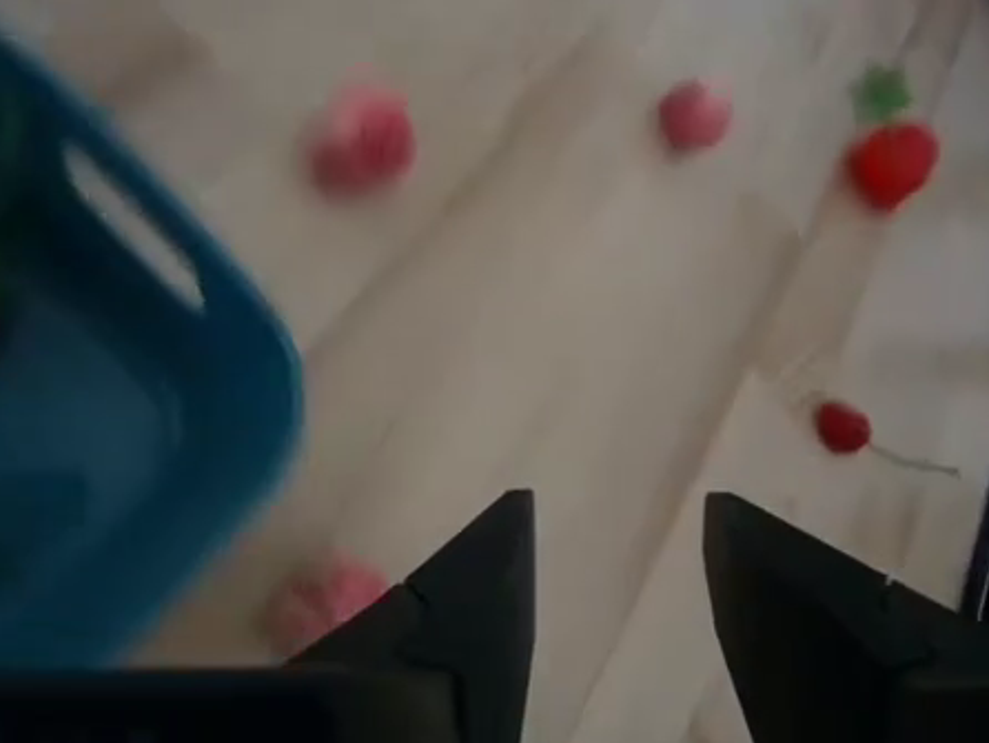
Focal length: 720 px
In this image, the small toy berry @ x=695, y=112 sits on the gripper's right.
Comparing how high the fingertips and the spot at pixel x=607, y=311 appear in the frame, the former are lower.
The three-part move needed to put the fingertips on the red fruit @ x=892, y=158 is 16 cm to the right, 5 cm up and 29 cm forward.
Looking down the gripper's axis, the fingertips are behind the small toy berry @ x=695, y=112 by 21 cm.
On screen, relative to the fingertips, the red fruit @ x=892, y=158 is higher.
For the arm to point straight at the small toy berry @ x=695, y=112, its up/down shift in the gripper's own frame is 7 cm up.
